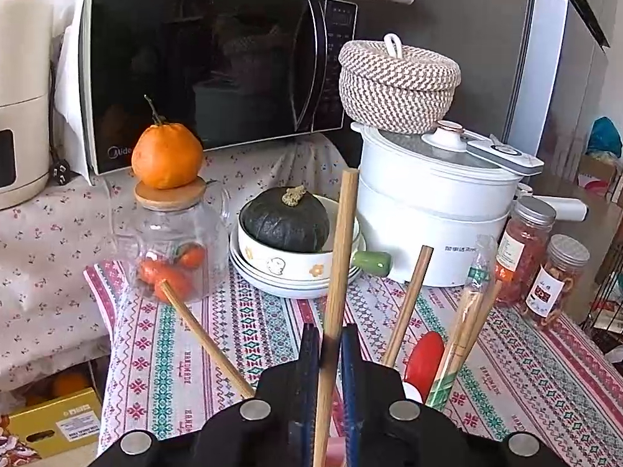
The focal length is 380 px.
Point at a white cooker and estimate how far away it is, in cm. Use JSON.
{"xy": [444, 187], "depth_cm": 41.8}
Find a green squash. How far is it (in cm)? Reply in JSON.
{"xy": [286, 218], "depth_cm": 42.5}
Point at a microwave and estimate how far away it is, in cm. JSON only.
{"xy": [234, 58], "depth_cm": 48.7}
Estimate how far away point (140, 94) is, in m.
0.412
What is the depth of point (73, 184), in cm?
45.7
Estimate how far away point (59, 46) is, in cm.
40.0
